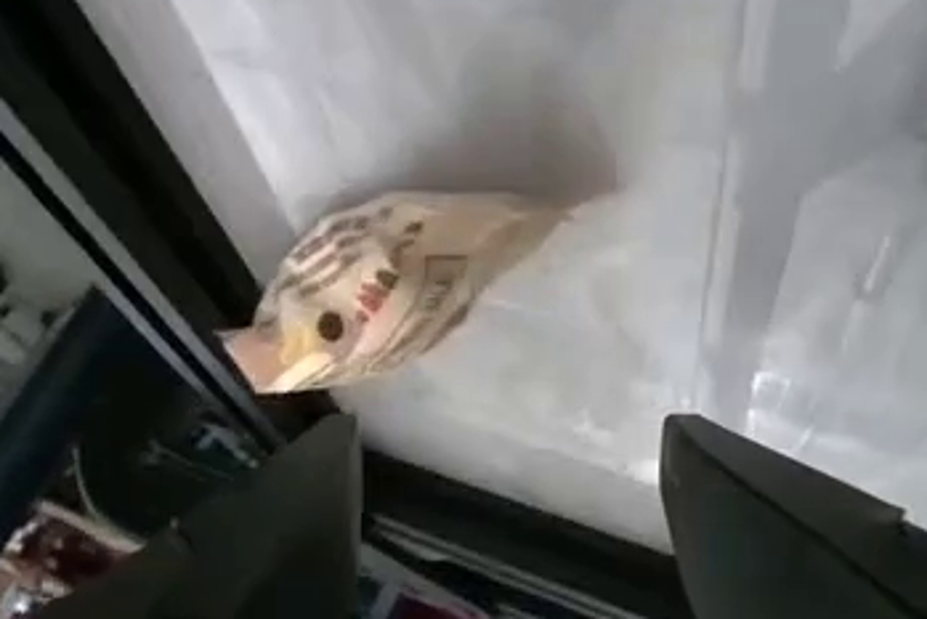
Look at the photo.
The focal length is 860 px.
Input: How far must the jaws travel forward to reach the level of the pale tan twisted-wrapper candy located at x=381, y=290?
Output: 0.3 in from the fingertips.
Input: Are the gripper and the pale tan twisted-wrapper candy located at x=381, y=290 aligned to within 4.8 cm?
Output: Yep
